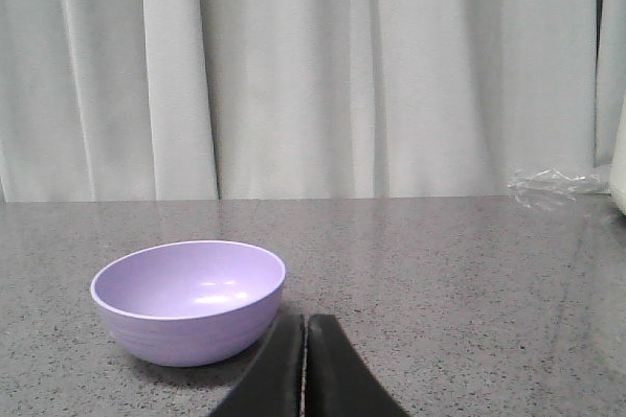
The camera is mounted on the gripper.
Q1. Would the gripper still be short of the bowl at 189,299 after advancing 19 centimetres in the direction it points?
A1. yes

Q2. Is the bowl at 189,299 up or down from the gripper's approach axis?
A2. down

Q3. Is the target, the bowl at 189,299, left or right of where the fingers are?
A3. left

